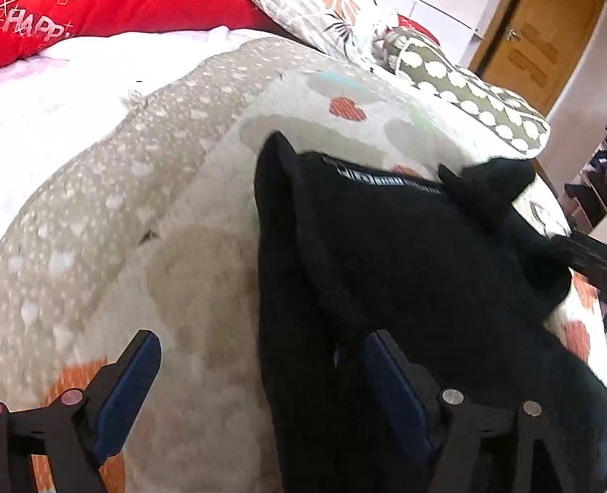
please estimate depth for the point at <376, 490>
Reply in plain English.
The distance between the lens and the point at <376, 490> is 105 mm.
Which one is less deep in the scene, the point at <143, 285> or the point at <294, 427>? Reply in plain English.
For the point at <143, 285> versus the point at <294, 427>, closer to the camera is the point at <294, 427>.
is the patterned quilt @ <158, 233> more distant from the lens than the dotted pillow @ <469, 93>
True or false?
False
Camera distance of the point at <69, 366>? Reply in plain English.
The z-distance from the camera to the point at <69, 366> is 112 mm.
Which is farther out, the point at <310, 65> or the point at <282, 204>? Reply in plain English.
Between the point at <310, 65> and the point at <282, 204>, the greater distance from the camera belongs to the point at <310, 65>.
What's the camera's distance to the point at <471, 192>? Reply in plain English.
As far as I can tell, the point at <471, 192> is 274 mm from the camera.
